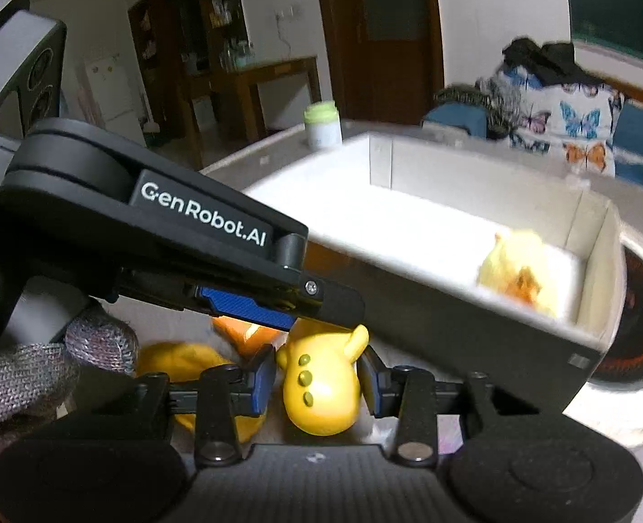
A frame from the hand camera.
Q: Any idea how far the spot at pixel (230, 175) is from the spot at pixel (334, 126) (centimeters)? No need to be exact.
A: 20 centimeters
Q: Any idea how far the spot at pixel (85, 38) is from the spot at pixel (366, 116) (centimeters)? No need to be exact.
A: 356 centimeters
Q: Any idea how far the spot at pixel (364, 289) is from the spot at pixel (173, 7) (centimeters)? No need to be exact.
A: 438 centimeters
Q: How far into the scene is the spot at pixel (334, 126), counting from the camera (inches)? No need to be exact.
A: 22 inches
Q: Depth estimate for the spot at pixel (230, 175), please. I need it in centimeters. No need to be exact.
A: 53 centimeters
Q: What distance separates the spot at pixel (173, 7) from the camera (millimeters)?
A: 2837 millimeters
